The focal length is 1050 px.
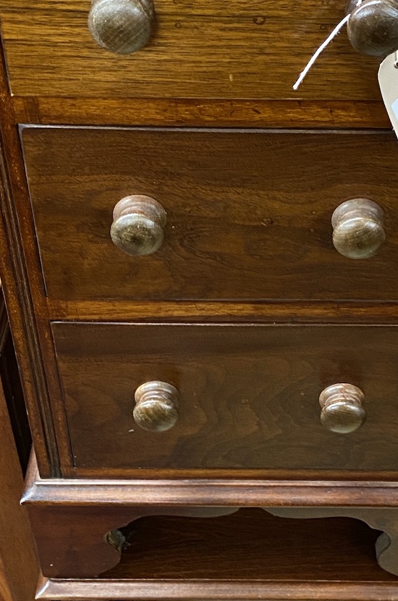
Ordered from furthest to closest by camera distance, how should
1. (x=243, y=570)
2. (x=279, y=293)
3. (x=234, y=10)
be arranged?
(x=243, y=570), (x=279, y=293), (x=234, y=10)

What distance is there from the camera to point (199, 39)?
631mm

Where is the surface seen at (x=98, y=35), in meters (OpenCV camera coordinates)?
(-0.06, -0.15, 0.61)

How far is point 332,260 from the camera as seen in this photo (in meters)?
0.73

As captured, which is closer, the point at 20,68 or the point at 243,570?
the point at 20,68

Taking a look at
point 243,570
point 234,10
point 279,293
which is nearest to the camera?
point 234,10

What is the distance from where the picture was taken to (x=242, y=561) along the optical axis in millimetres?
996

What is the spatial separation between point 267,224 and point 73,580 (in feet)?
1.42

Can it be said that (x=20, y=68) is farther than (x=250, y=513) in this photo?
No

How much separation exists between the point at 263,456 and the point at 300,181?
0.84 feet

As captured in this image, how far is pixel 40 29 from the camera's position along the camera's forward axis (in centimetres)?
63

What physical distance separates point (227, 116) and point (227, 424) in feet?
0.88

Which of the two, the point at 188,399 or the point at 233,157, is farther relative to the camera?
the point at 188,399

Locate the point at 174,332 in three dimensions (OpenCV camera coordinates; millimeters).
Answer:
(-18, 24, 778)

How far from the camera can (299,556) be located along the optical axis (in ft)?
3.28

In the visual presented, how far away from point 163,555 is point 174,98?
51 centimetres

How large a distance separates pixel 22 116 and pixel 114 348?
0.20m

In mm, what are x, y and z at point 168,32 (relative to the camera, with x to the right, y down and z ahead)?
(-18, -157, 627)

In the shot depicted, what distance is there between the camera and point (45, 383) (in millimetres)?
817

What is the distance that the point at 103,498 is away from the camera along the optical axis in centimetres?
87

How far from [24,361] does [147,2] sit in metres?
0.31

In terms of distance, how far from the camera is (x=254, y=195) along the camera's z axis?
0.71 meters

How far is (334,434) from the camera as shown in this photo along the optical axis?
0.83m
